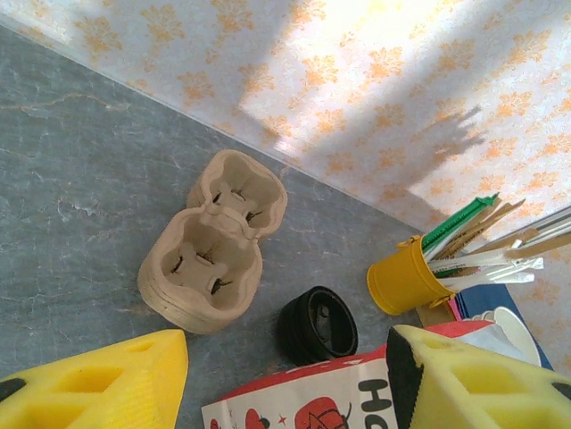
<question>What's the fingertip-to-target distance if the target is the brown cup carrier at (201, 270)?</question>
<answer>297 millimetres</answer>
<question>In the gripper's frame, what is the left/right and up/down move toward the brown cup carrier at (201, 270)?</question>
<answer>91 millimetres to the left / 145 millimetres down</answer>
